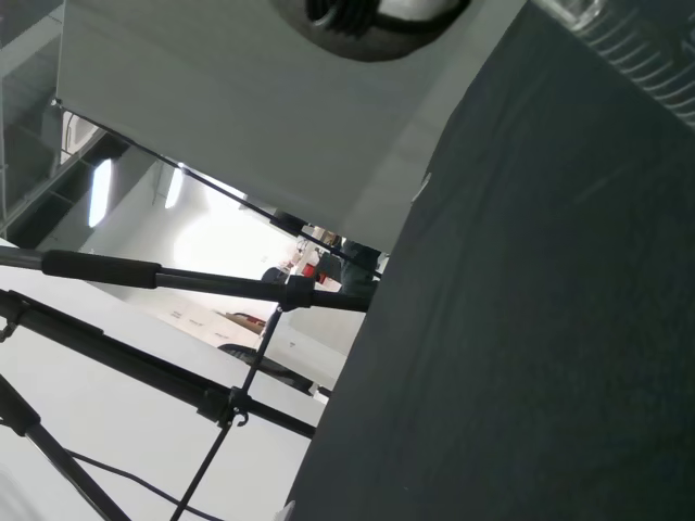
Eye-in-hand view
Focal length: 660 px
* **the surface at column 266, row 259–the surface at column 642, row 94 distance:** 693.2 centimeters
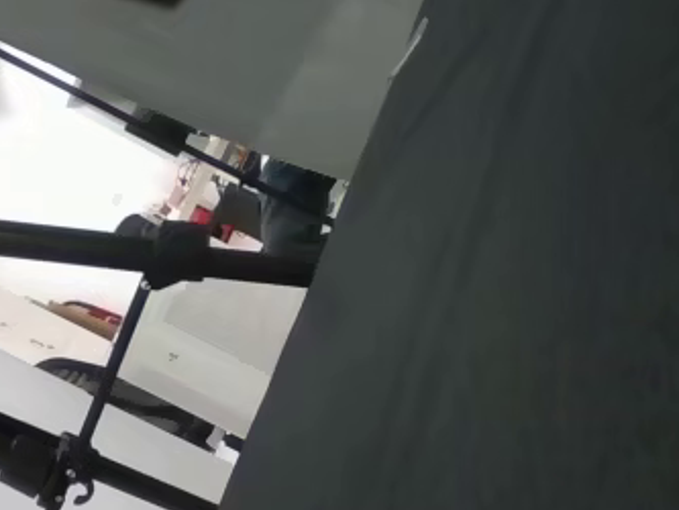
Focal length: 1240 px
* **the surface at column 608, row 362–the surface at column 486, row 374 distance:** 7.0 centimeters
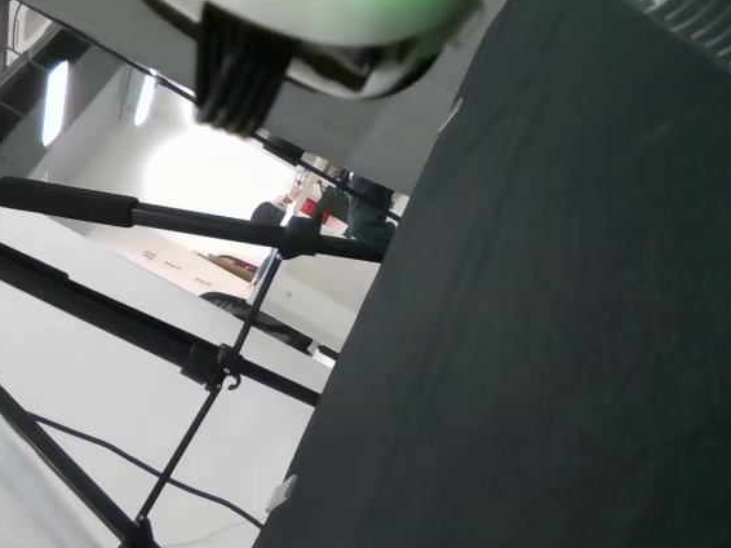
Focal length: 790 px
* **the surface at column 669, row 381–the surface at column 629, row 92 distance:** 17.6 centimeters
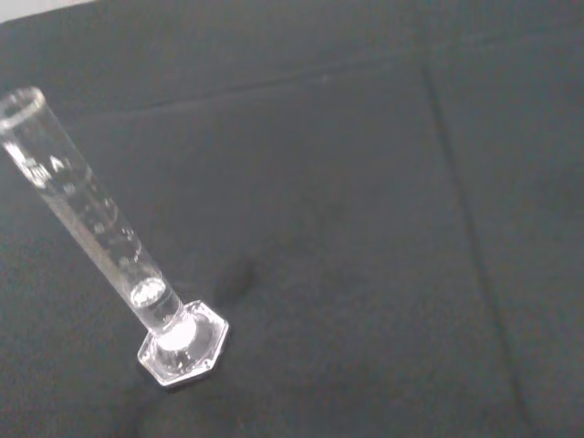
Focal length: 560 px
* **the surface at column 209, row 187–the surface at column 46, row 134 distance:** 24.5 centimeters
